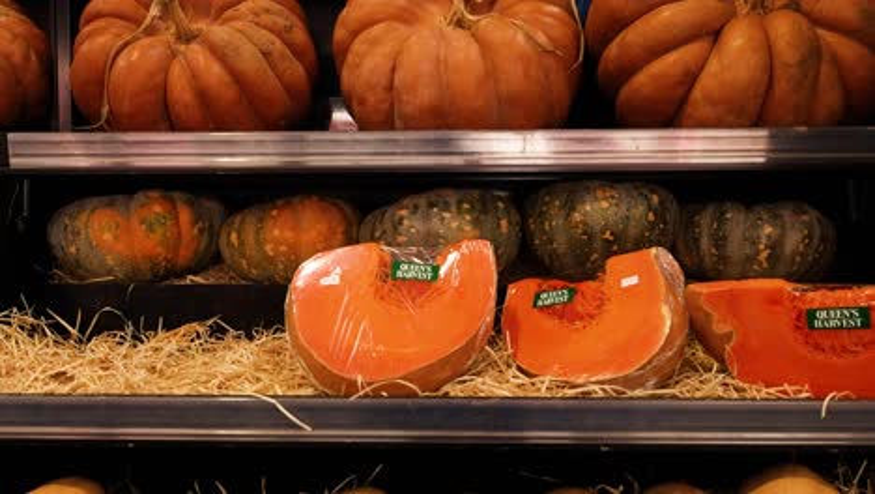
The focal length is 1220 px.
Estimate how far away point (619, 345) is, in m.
1.384
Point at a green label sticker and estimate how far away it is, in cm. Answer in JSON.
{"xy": [838, 319], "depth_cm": 138.7}
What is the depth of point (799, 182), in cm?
173.7
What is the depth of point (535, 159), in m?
1.422
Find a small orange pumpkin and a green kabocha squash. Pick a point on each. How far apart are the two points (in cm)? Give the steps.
Small orange pumpkin: pixel (285, 234), depth ≈ 160.3 cm
Green kabocha squash: pixel (135, 236), depth ≈ 160.9 cm
Gap in the image plane ≈ 19.7 cm
Depth gap = 160.9 - 160.3 = 0.6 cm
Total distance = sqrt(gap in the image plane^2 + depth gap^2) = sqrt(19.7^2 + 0.6^2) = 19.7 cm
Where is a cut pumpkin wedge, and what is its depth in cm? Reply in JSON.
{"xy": [391, 315], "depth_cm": 140.4}
